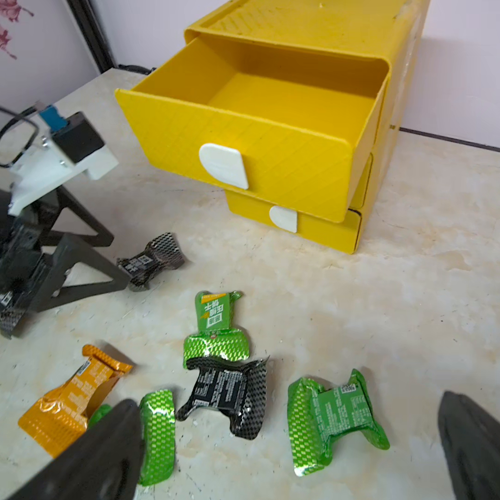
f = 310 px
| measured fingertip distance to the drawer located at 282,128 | 14.8cm |
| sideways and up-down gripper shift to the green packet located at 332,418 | right by 3.4cm, down by 16.9cm |
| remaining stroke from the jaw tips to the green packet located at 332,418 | 11.6cm |
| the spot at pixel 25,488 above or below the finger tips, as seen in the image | below |
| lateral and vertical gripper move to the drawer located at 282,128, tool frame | left by 0.8cm, up by 5.8cm |
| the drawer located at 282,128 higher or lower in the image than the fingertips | higher |
